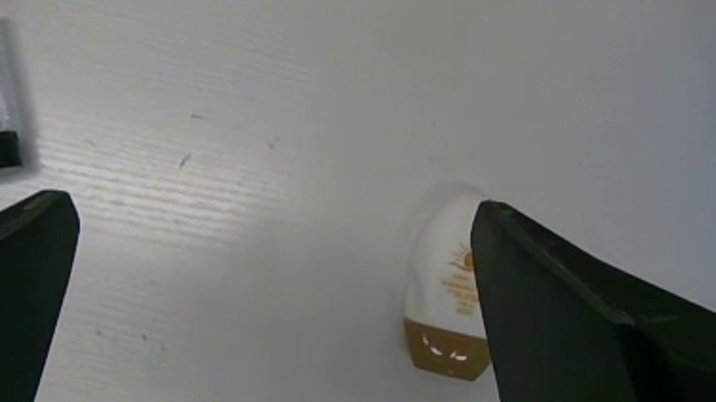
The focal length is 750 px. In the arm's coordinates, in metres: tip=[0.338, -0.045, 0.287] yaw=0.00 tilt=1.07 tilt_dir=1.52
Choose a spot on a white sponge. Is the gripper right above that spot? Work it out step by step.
White sponge: at (448, 309)
Spot straight below the gripper: (244, 247)
Offset right in the picture: about 0.108 m
Offset up in the picture: about -0.032 m
Picture right, in the arm's axes = (cos(yaw), sin(yaw)) = (cos(0.00), sin(0.00)) = (1.000, 0.000)
Picture up, in the arm's axes = (-sin(yaw), cos(yaw)) = (0.000, 1.000)
Move = offset right * picture right + offset up * picture up = 0.108 * (1.000, 0.000) + (-0.032) * (0.000, 1.000) = (0.108, -0.032) m
Goal = tip + move = (0.338, -0.045) + (0.108, -0.032) = (0.446, -0.077) m
Distance to move = sqrt(0.108^2 + (-0.032)^2) = 0.113 m
Lined up (within 0.02 m)? 0.113 >= 0.02, so no
